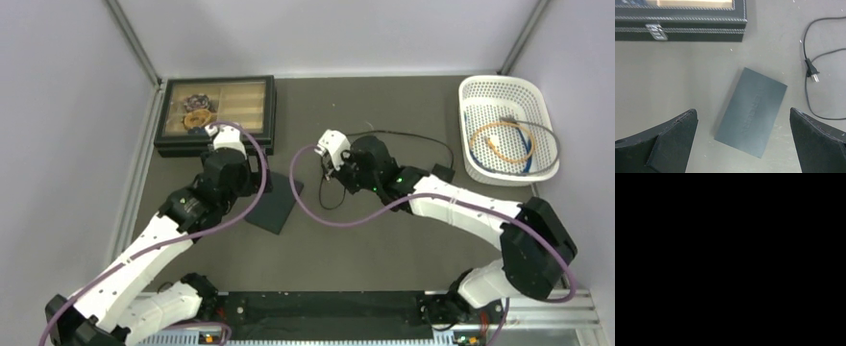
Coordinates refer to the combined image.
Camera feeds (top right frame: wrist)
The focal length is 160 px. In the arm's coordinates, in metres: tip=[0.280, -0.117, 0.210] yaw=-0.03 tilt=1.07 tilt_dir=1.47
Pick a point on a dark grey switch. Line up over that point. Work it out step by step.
Dark grey switch: pixel (751, 112)
Where the gripper would land: (733, 117)
Offset right in the picture ≈ 0.038 m
Offset up in the picture ≈ 0.011 m
Picture right, in the arm's axes = (cos(yaw), sin(yaw)) = (cos(-0.03), sin(-0.03)) = (1.000, -0.030)
Picture up, in the arm's axes = (-sin(yaw), cos(yaw)) = (0.030, 1.000)
Move = offset right × picture right + offset up × picture up = 0.038 × (1.000, -0.030) + 0.011 × (0.030, 1.000) = (0.038, 0.010) m
Target = tip + move = (0.280, -0.117) + (0.038, 0.010) = (0.318, -0.107) m
Distance to move = √(0.038² + 0.010²) = 0.039 m
Lined up before moving (within 0.02 m)? 0.039 ≥ 0.02, so no
